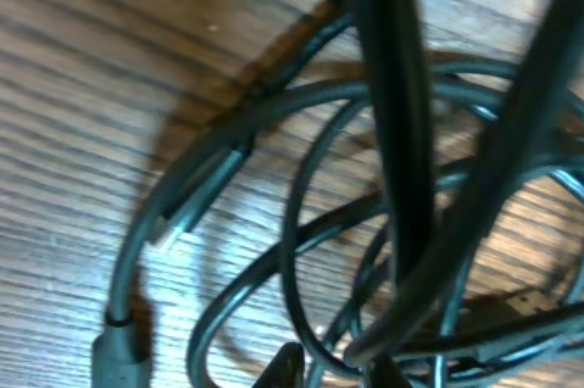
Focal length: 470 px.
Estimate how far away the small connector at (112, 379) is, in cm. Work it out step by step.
Real span ≈ 1.5 cm
Edges: (91, 379), (148, 379)
Span in pixels = 148 − 91 = 57 px
Distance from the camera = focal length × real span ÷ span in pixels = 470 × 1.5 ÷ 57 = 12.4 cm
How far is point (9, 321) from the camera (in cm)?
11.9
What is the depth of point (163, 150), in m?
0.105
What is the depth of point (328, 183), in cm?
11.6
